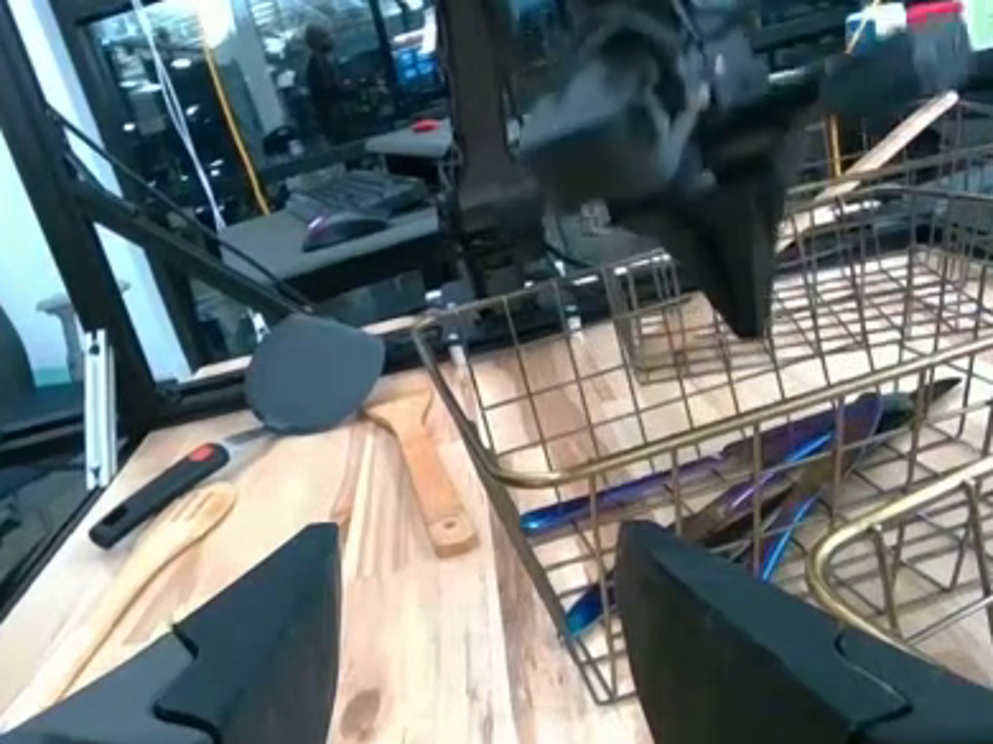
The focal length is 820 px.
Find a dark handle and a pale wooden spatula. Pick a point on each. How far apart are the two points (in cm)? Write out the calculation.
Dark handle: pixel (202, 462), depth ≈ 62.2 cm
Pale wooden spatula: pixel (197, 513), depth ≈ 59.1 cm
Offset in the image plane ≈ 3.5 cm
Depth offset = 62.2 - 59.1 = 3.1 cm
Straight-line distance = sqrt(offset in the image plane^2 + depth offset^2) = sqrt(3.5^2 + 3.1^2) = 4.7 cm
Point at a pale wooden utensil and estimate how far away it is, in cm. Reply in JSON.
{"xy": [401, 414], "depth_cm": 65.4}
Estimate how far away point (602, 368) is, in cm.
64.8
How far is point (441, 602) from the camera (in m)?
0.420
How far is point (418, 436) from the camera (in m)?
0.601
